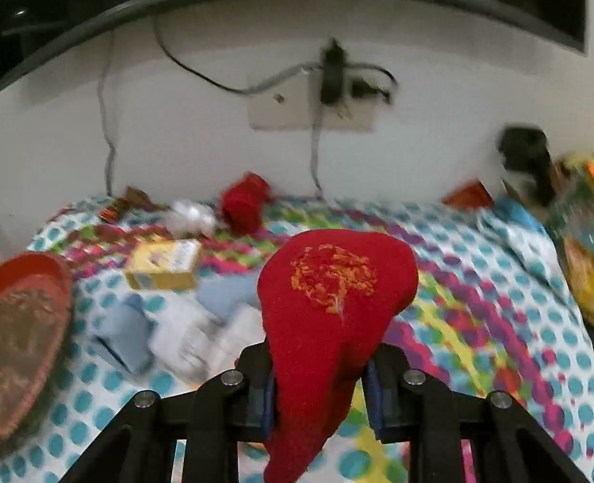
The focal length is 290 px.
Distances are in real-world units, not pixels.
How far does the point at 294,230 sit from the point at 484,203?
1.045ft

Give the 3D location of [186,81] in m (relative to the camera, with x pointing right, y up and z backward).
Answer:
(-0.162, 0.226, -0.354)

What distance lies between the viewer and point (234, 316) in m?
0.224

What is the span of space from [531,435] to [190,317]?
22.0 centimetres

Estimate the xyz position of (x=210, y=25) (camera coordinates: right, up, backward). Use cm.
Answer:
(-12.3, 28.9, -30.4)

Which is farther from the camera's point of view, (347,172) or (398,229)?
(347,172)

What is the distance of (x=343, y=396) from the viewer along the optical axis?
3.63 inches

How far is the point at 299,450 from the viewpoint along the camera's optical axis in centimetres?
7.6

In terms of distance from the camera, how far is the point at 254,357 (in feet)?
0.300

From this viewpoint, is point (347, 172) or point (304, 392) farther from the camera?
point (347, 172)

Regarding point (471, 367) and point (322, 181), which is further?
point (322, 181)

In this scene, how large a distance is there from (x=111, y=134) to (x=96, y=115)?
0.156ft

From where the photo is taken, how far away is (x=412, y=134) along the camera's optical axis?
1.247 ft

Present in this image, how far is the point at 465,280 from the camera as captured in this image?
300 mm

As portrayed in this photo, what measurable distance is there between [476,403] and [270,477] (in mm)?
72

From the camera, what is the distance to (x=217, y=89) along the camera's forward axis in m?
0.361

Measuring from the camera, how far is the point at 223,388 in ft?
0.239

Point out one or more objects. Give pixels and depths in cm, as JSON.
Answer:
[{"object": "wall socket", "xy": [309, 109], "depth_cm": 36.8}, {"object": "red cloth pouch", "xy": [333, 300], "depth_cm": 9.3}]
